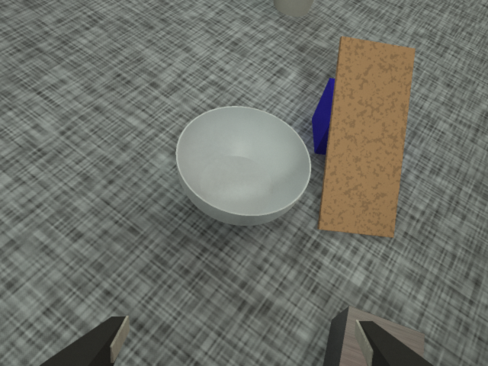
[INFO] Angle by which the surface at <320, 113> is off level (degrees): 90°
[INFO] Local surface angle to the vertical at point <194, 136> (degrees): 16°
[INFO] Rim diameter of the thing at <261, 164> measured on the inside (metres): 0.12 m
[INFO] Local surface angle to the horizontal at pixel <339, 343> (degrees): 89°
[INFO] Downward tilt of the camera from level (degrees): 55°
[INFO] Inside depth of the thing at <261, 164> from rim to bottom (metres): 0.05 m
